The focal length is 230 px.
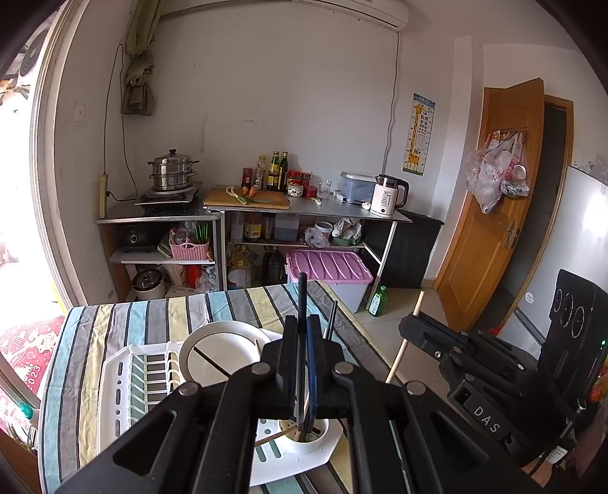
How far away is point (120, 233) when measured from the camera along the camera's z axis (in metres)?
1.098

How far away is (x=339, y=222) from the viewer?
62.37 inches

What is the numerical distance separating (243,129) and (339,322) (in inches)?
52.55

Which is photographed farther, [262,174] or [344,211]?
[262,174]

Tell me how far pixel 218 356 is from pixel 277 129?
1.425m

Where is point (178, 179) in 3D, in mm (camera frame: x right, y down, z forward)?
(-658, -445, 1088)

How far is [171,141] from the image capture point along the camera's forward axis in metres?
1.214

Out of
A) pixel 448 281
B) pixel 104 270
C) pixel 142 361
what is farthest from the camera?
pixel 448 281

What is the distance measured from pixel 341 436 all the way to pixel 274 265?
1394mm

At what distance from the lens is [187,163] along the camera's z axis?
110.1 cm

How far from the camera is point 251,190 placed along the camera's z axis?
4.141ft

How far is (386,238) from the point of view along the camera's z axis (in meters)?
1.532

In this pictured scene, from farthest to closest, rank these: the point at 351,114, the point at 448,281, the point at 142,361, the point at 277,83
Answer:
the point at 448,281
the point at 351,114
the point at 277,83
the point at 142,361

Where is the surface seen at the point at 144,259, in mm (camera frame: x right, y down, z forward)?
(-877, -9, 1111)

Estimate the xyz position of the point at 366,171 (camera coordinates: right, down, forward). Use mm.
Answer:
(490, -666, 1597)

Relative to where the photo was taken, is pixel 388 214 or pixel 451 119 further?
pixel 451 119

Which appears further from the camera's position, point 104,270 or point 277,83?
point 277,83

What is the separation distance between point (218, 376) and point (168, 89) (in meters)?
1.632

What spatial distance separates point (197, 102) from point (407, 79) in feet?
5.057

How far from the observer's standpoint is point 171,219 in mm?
1002

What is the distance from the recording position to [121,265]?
117.6 centimetres

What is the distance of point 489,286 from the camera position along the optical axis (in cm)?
113.8

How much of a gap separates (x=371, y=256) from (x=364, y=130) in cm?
92.0
